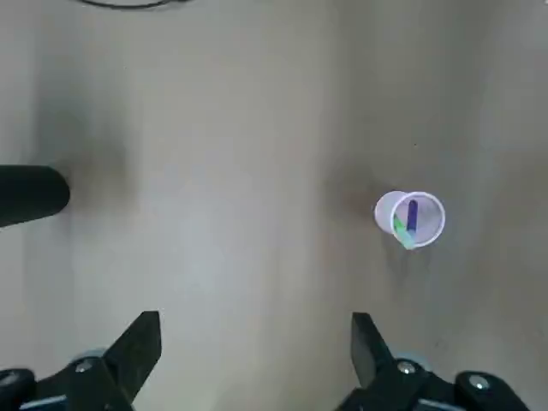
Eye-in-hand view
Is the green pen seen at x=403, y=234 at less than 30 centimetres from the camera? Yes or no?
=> no
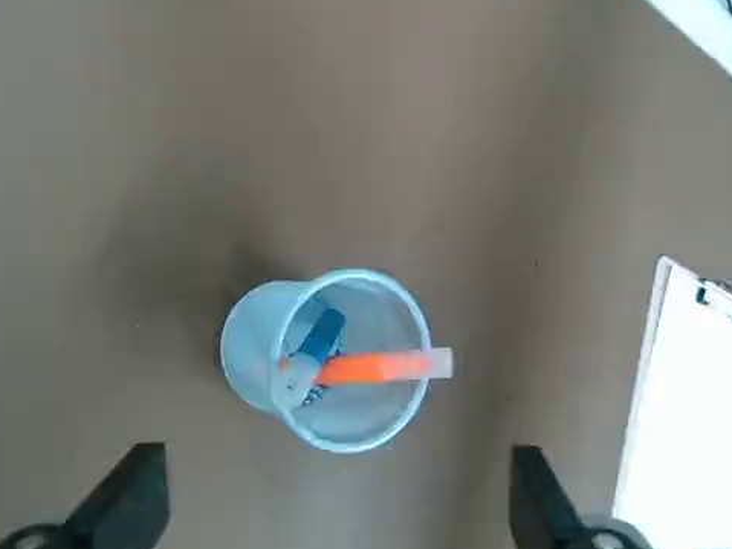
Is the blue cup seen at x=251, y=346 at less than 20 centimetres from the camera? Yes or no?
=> no
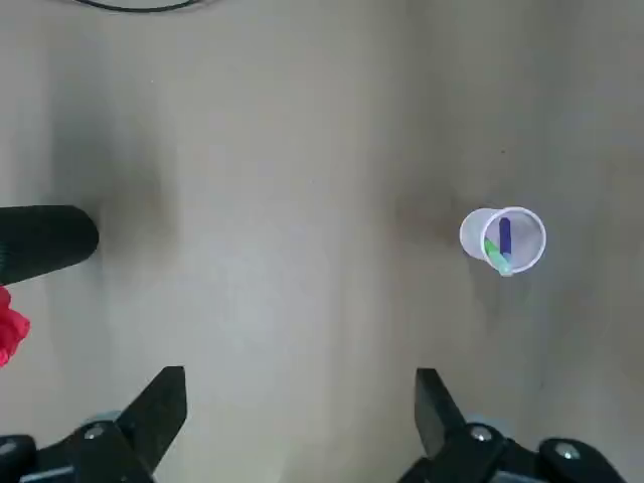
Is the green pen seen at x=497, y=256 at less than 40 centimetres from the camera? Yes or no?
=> no
